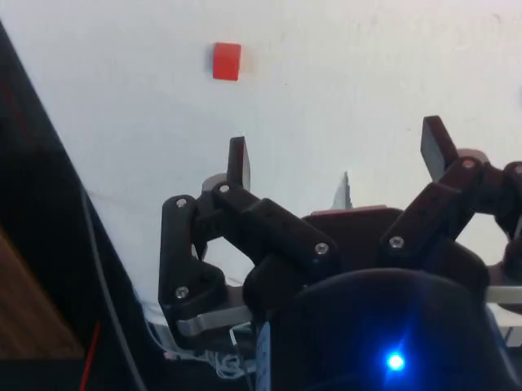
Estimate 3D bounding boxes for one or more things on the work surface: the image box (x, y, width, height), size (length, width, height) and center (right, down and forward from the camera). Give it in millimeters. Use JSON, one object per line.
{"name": "red cube", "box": [213, 42, 28, 39], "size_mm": [30, 30, 29], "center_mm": [-38, -151, 561]}

